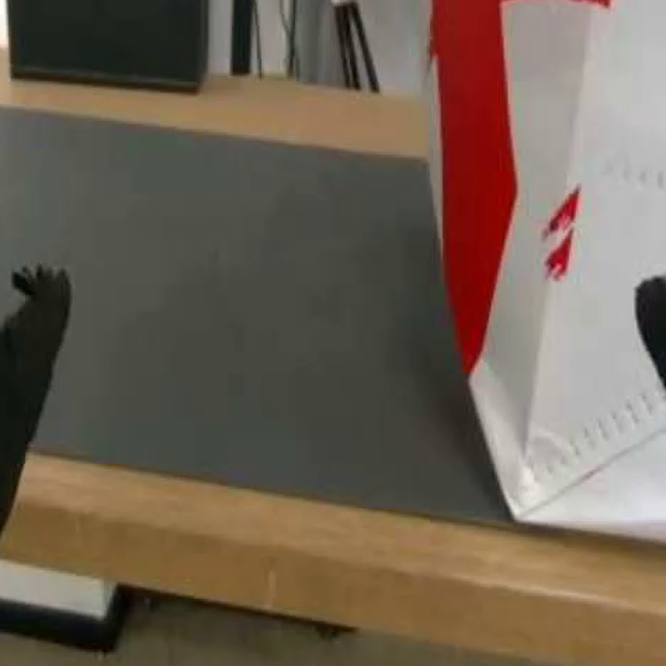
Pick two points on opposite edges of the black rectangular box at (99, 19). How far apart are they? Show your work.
Physical size: about 21.1 cm
Edge pixels: (7, 12), (207, 28)
Size in the image = sqrt((207 - 7)^2 + (28 - 12)^2) = 201 px
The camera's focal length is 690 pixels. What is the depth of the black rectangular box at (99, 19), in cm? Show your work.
Distance from the camera = focal length * physical size / size in the image = 690 * 21.1 / 201 = 72.4 cm
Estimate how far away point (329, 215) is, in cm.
51.9
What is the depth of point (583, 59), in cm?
20.0
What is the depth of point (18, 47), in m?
0.731
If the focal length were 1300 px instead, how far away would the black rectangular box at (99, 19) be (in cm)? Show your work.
Distance from the camera = focal length * physical size / size in the image = 1300 * 21.1 / 201 = 136.5 cm
